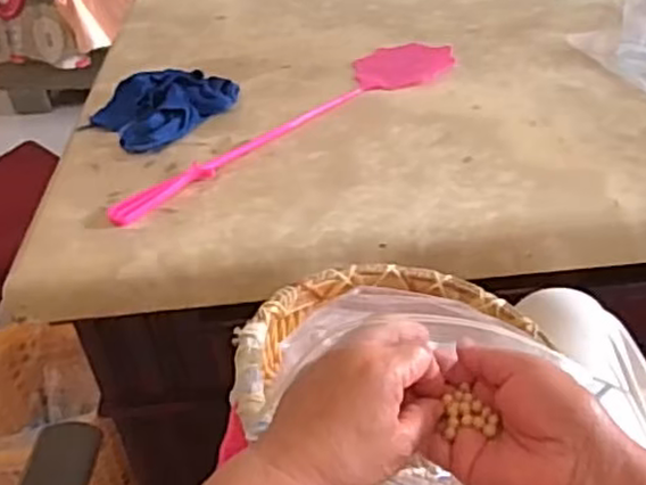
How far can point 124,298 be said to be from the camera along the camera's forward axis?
725 millimetres

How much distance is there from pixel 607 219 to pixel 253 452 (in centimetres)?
46.6

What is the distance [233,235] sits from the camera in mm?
742

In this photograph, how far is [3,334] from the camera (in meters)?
1.07

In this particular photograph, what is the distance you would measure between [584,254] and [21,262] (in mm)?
539

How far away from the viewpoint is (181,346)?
2.698ft

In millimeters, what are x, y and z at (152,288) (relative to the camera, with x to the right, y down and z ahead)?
(-162, 44, 724)

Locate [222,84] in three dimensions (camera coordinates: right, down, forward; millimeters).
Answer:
(-124, -195, 943)

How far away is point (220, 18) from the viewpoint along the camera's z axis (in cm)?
120.3

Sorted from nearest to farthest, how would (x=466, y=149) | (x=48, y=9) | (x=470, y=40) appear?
(x=466, y=149), (x=470, y=40), (x=48, y=9)

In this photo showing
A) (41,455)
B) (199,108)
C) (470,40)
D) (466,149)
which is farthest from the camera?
(470,40)

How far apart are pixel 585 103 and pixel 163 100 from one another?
1.607 ft

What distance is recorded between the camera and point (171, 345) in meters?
0.82

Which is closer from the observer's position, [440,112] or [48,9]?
[440,112]

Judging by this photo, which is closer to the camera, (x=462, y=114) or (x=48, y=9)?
(x=462, y=114)

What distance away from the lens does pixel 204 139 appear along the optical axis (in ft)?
2.92

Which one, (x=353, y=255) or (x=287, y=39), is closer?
(x=353, y=255)

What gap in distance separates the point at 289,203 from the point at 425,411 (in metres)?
0.38

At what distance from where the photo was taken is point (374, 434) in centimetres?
39.2

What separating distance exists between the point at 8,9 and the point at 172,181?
52.91 inches

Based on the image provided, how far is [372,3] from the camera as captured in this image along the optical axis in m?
1.19

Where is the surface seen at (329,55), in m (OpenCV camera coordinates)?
(0.009, -0.256, 1.048)

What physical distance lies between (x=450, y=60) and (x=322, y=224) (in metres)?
0.37
